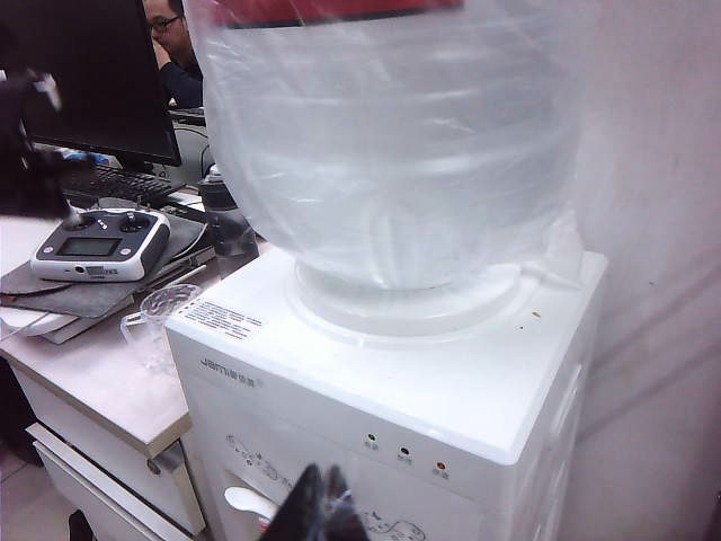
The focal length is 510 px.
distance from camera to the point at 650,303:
20 in
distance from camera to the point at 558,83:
11 in
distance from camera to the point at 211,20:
11 in
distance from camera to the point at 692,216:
18 in
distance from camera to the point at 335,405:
13 in
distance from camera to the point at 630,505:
25 in
